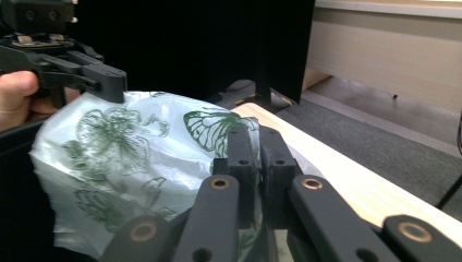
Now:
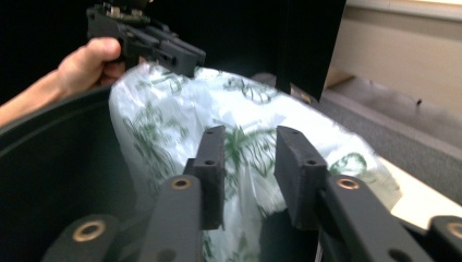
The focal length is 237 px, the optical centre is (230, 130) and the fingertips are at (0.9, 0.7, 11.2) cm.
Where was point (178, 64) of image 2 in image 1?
[103, 90]
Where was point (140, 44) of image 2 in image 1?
[57, 72]
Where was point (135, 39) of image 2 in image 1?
[52, 68]
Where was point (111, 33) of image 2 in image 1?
[23, 65]
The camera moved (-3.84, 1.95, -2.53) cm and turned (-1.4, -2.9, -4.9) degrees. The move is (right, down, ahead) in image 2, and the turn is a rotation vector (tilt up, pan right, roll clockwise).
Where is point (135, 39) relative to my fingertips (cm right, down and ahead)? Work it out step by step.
In image 1: (52, 68)
Lens distortion: small
Without the rotation = (52, 68) rotated by (1.4, 2.9, 4.9) degrees = (75, 50)
Shift in x = 75 − 135 = -60 px
Pixels from centre = 75 − 230 = -155 px
Depth = (focal length × move right − pixels from centre × move ahead) ÷ shift = (237 × (-3.84) − (-155) × (-2.53)) ÷ (-60) = (-910.08 − 392.15) ÷ (-60) = -1302.23 ÷ (-60) = 21.7 cm
Right of the camera = (x − centre x) × depth ÷ focal length = (135 − 230) × 21.7 ÷ 237 = -8.7 cm
Down from the camera = (y − centre y) × depth ÷ focal length = (39 − 130) × 21.7 ÷ 237 = -8.3 cm
From the fingertips = (right, down, depth) − fingertips = (-8.7, -8.3, 21.7) − (0.9, 0.7, 11.2) = (-9.6, -9.0, 10.5) cm
If I closed now, would that point be between the fingertips? no
